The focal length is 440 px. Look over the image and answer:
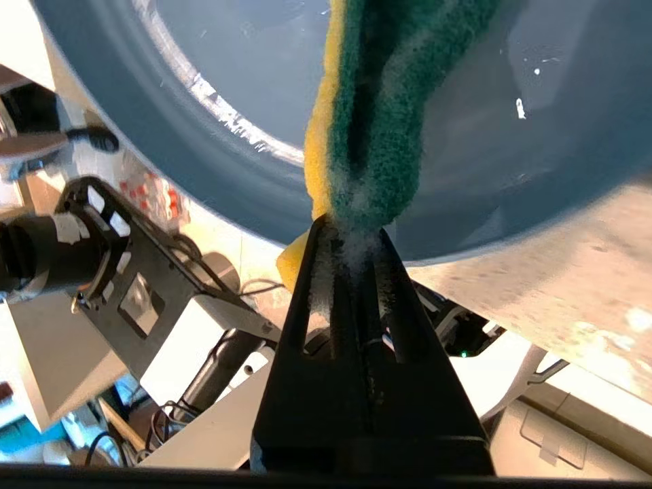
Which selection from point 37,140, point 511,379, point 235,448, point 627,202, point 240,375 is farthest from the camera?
point 37,140

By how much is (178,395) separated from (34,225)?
230mm

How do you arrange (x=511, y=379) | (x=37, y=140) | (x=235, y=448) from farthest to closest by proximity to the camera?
(x=37, y=140) > (x=511, y=379) > (x=235, y=448)

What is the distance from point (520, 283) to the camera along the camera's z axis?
223 mm

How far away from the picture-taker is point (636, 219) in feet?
0.60

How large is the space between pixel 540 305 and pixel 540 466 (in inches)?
43.47

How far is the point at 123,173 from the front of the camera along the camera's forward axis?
6.320 ft

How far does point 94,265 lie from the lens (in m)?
0.47

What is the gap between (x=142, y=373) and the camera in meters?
0.48

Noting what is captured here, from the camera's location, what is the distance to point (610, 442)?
3.659ft

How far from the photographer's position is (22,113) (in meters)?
2.02

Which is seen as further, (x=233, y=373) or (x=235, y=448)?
(x=233, y=373)

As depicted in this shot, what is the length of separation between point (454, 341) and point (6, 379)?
4.469 feet

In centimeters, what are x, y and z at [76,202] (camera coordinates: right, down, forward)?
(-28.9, -4.9, 49.0)

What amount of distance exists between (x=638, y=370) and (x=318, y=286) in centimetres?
18.7

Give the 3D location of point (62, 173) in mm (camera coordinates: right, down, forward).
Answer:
(-1357, -366, 2180)

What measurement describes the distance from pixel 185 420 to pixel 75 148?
2033mm

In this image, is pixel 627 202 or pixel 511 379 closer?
pixel 627 202

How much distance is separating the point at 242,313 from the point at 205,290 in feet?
0.15

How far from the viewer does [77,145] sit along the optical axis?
205.4 cm

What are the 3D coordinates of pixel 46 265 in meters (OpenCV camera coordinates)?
(-0.279, 0.021, 0.420)

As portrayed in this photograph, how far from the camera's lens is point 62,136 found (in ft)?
6.67

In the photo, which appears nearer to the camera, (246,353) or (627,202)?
(627,202)
